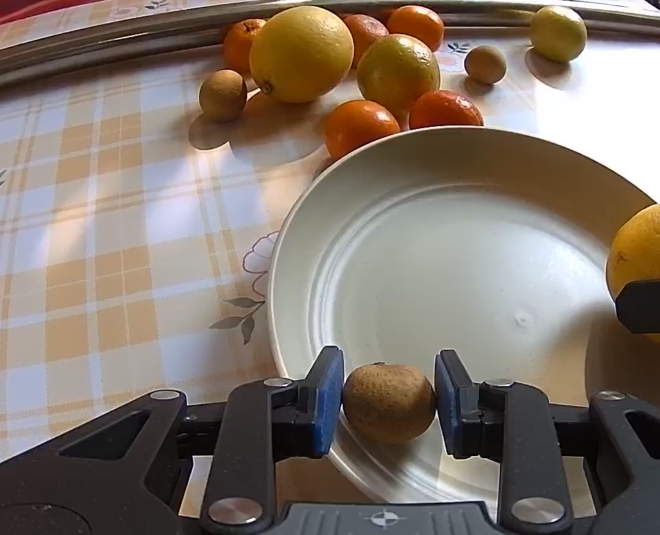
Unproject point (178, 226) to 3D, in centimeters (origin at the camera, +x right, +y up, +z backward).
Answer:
(-6.8, 1.8, -22.3)

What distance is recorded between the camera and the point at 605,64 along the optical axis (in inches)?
14.12

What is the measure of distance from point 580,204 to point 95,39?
0.306 m

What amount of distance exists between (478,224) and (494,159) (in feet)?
0.122

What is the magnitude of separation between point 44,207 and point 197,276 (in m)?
0.095

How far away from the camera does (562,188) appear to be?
0.232m

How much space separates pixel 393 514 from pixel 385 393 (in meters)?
0.073

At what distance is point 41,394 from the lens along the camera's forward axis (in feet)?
0.551

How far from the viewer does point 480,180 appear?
9.35 inches

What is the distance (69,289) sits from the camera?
7.78 inches

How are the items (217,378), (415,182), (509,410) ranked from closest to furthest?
(509,410) → (217,378) → (415,182)

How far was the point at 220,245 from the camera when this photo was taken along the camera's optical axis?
0.217 metres

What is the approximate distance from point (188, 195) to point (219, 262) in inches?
1.75

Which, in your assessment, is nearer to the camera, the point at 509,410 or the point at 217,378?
the point at 509,410

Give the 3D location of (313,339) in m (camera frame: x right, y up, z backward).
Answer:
(-0.006, -0.025, -0.176)

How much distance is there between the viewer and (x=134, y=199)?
0.758 feet

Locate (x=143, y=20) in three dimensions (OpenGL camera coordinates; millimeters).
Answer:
(-126, 158, -294)

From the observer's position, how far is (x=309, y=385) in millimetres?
116

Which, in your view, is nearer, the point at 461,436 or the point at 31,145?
the point at 461,436

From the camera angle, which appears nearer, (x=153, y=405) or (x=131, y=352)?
(x=153, y=405)

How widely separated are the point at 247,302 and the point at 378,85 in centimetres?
13.8

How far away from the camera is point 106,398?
170 millimetres

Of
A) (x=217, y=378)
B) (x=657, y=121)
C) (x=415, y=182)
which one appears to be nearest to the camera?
(x=217, y=378)
